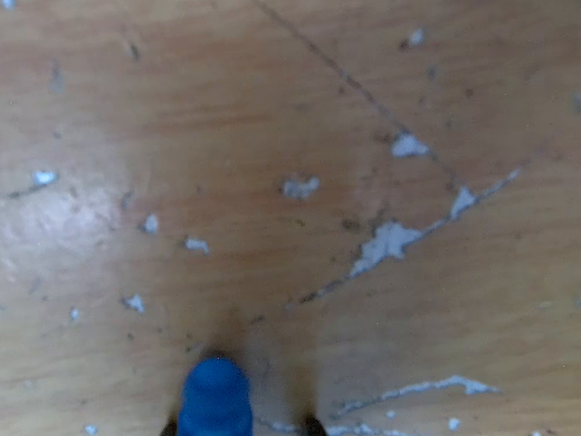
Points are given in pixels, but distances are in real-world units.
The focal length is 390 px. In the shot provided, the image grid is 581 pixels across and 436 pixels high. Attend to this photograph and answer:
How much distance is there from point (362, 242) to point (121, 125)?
4.6 centimetres

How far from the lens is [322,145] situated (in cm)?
6.6

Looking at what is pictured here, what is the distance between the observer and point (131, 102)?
0.058m

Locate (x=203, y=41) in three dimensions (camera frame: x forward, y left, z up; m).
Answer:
(0.057, 0.013, 0.024)

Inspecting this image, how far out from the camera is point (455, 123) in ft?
0.222

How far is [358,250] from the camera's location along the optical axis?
0.246ft

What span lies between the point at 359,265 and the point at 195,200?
33mm

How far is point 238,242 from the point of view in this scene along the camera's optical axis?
0.232 feet

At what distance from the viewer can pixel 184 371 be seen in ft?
0.268

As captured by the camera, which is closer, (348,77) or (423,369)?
(348,77)

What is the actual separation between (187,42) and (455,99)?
0.042 metres

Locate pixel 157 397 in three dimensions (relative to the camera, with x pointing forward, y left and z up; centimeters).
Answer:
(8.4, 3.0, -3.7)

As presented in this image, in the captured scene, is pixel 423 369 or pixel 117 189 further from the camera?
pixel 423 369

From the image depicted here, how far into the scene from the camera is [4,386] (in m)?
0.078

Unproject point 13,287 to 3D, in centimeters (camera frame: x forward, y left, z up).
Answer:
(6.8, 5.3, -1.2)

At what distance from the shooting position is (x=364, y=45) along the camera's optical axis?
0.199ft

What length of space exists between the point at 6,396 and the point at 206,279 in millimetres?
54

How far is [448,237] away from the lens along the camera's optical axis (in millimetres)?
76
